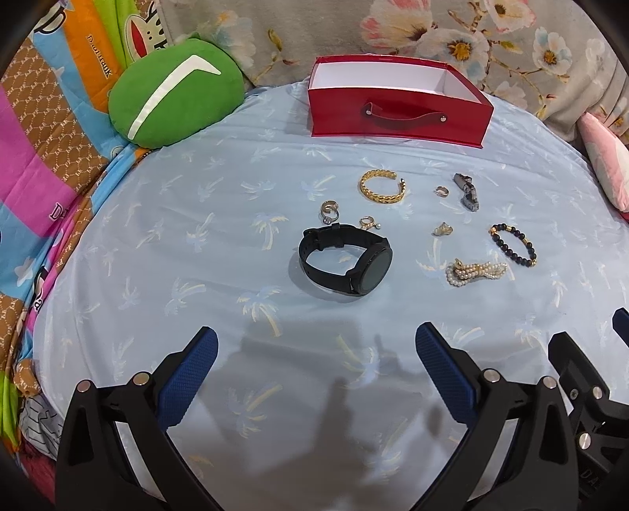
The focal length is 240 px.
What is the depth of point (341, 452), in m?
0.132
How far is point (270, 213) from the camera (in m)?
0.279
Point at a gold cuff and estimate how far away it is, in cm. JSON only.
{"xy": [378, 173], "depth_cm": 30.3}
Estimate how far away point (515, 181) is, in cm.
28.9
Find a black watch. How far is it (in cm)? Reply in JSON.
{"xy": [365, 275], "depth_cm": 18.3}
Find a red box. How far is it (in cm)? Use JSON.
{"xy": [359, 94], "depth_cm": 31.4}
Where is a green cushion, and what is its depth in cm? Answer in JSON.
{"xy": [197, 98], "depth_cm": 43.6}
